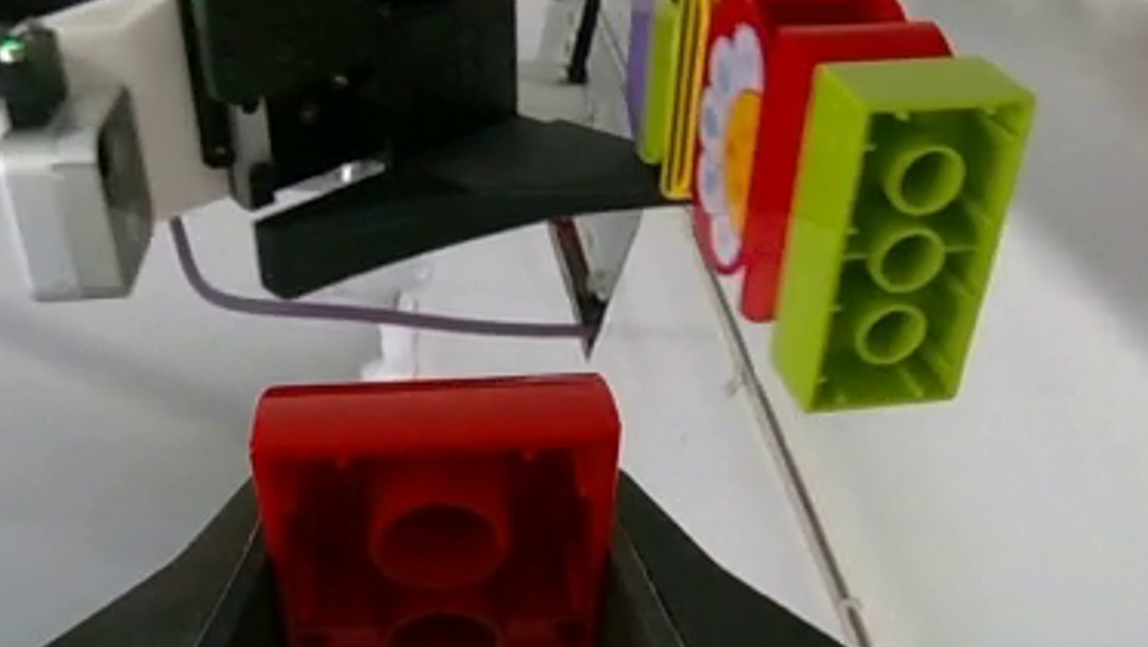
<question>Viewing this photo the right way up, on which side of the red lego near (435, 512) does the lime green lego near (915, 143) appear: right or left?</question>
<answer>right</answer>
<question>Which of the lime green lego near (915, 143) or the red lego near (435, 512) could a straight wire from the camera reach only using the longer length?</question>
<answer>the lime green lego</answer>
<question>Would light from a torch held at the red lego near (435, 512) have to travel right or left across the picture to reach the lime green lego near (915, 143)?</question>
<answer>right</answer>
<question>Which has less clearance from the photo's top edge, the red lego near (435, 512) or the lime green lego near (915, 143)?</question>
<answer>the lime green lego</answer>
<question>If the camera may only move in a straight line, which of the red lego near (435, 512) or the lime green lego near (915, 143) is the shorter trip to bump?</question>
<answer>the red lego</answer>
